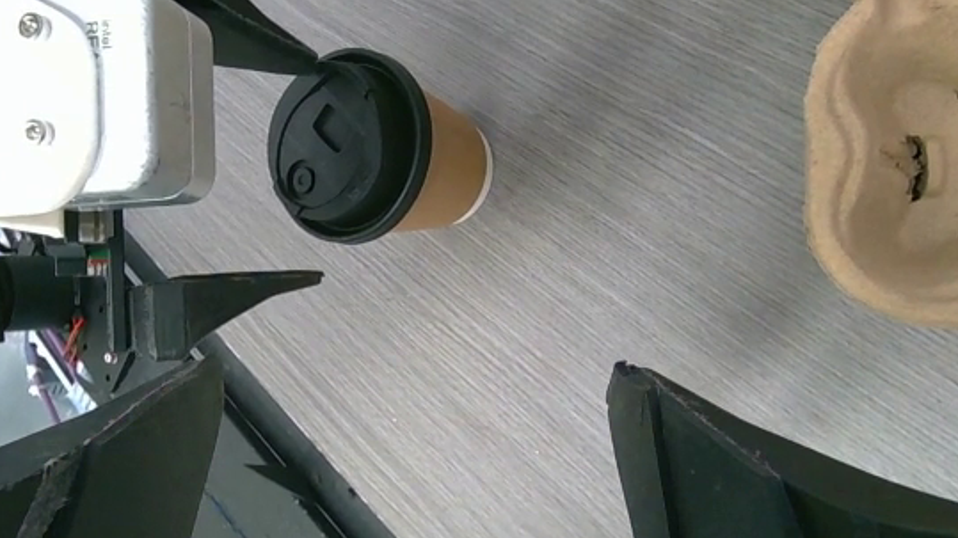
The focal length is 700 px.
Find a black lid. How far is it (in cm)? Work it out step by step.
Pixel: (351, 128)
Opposite edges: (350, 50), (350, 242)
Apparent size = 242 - 50 = 192 px
Real size: about 8.6 cm
Depth = focal length * real size / apparent size = 700 * 8.6 / 192 = 31.4 cm
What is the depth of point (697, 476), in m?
0.107
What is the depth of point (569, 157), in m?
0.355
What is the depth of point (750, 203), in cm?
30.9
